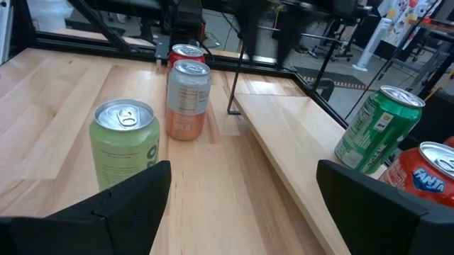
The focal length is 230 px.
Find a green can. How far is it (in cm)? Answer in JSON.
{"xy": [379, 131], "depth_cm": 29.0}
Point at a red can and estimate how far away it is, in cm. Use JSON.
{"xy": [429, 173], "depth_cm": 16.5}
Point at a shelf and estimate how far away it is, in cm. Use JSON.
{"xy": [298, 142], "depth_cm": 38.0}
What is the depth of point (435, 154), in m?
0.18
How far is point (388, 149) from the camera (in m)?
0.30
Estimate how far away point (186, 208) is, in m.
0.29
